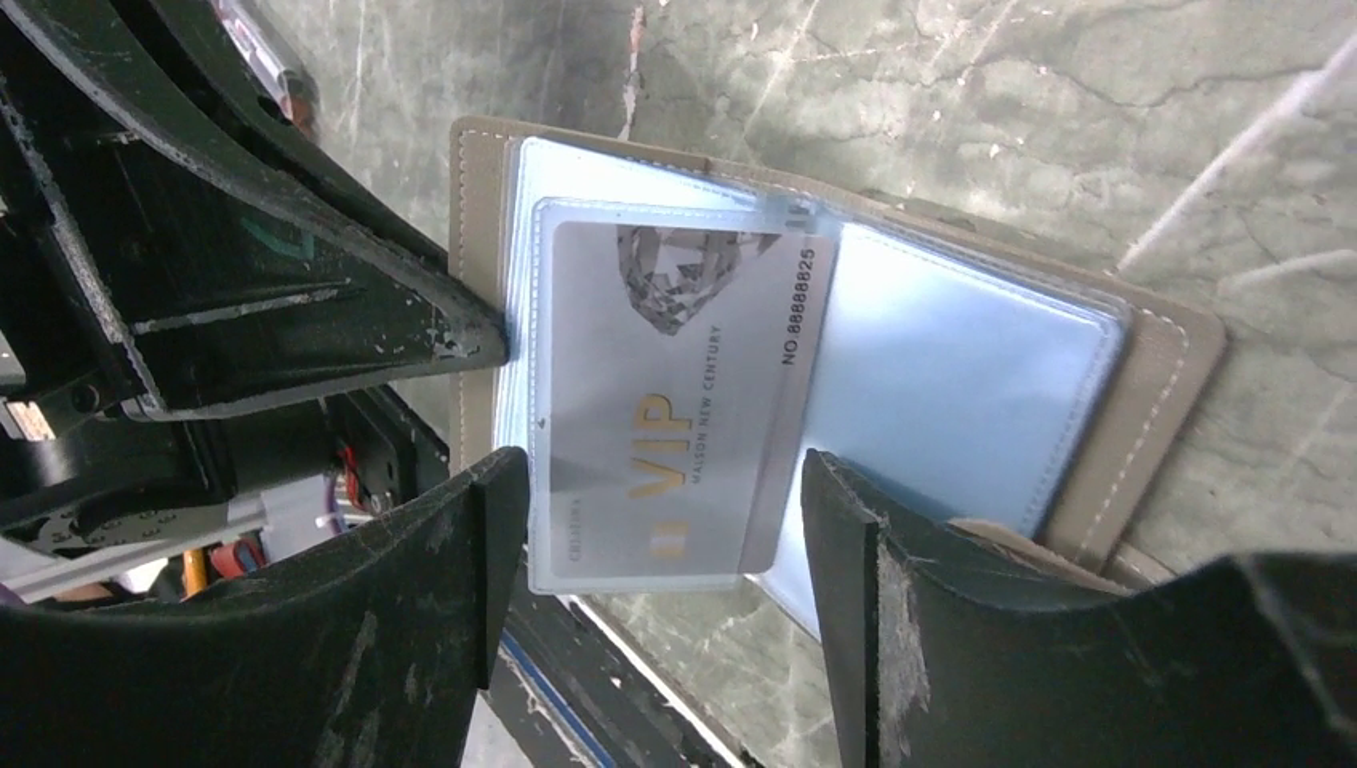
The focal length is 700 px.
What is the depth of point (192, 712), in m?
0.05
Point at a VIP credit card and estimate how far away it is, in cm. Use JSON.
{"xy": [680, 308], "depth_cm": 13.0}
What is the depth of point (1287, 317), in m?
0.10
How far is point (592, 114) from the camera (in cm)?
19.4
